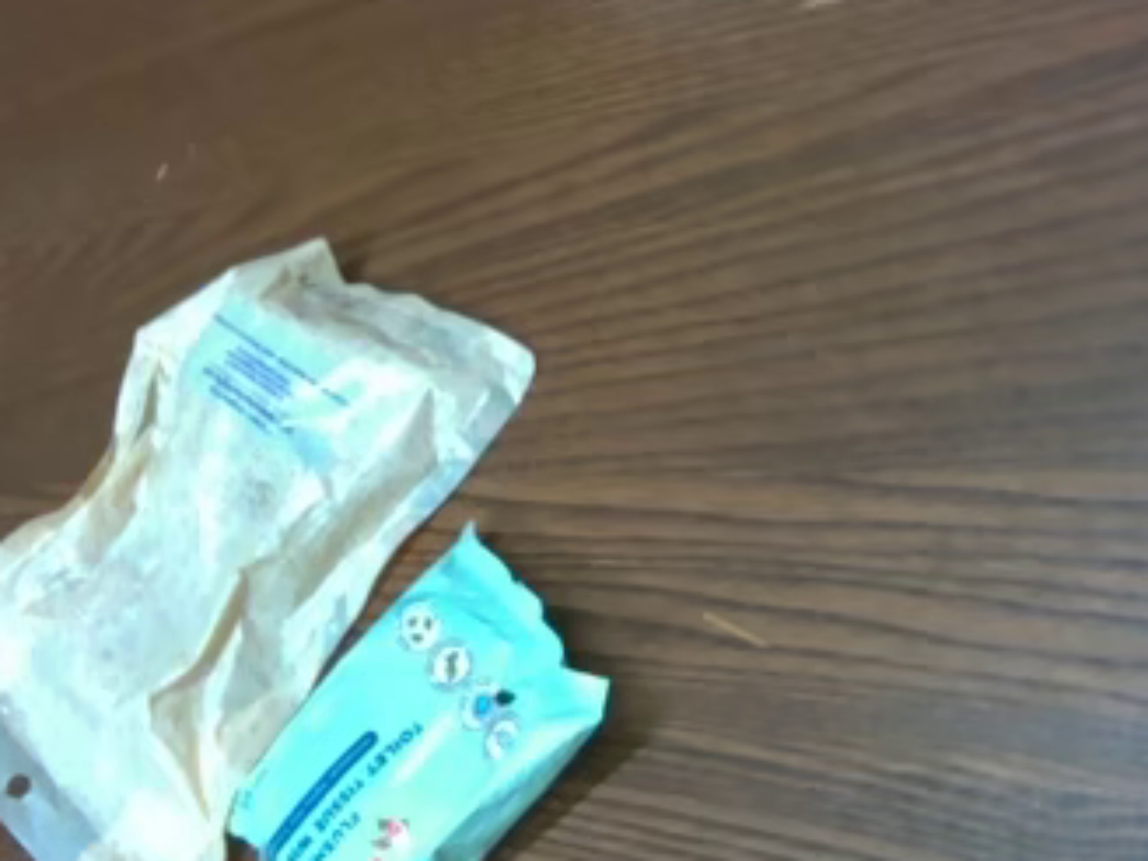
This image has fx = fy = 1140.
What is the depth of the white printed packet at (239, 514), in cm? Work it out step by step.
Physical size ≈ 22.9 cm
Endpoints: (2, 815), (410, 299)
Size in the image = √((410 - 2)² + (815 - 299)²) = 658 px
Distance = focal length × physical size / size in the image = 1140 × 22.9 / 658 = 39.7 cm
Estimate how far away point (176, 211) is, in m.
0.486
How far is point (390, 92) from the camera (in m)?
0.436
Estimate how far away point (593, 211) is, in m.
0.364
